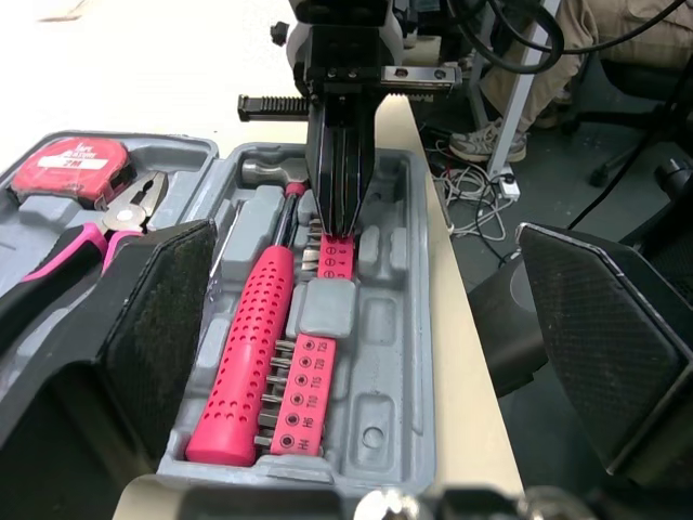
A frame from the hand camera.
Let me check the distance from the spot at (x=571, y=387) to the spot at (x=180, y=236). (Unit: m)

0.078 m

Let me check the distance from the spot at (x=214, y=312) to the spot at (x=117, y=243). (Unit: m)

0.069 m

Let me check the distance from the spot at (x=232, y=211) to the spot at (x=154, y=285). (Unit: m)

0.188 m

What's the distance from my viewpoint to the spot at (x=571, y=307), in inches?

3.1 in

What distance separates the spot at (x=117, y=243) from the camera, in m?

0.220 m

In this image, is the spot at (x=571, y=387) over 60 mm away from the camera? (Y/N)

Y

